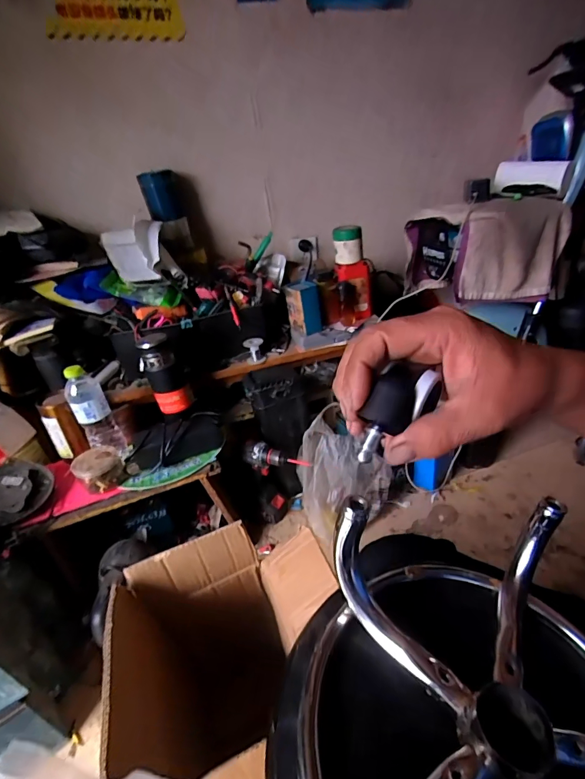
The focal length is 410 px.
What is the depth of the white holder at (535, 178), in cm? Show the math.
Opposite edges: (493, 178), (565, 178)
Real size ≈ 19.5 cm
Size in the image = 565 - 493 = 72 px
Depth = focal length * real size / size in the image = 410 * 19.5 / 72 = 111.0 cm
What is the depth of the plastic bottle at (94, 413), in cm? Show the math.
Opposite edges: (73, 365), (122, 461)
Real size ≈ 22.5 cm
Size in the image = sqrt((122 - 73)^2 + (461 - 365)^2) = 108 px
Depth = focal length * real size / size in the image = 410 * 22.5 / 108 = 85.4 cm
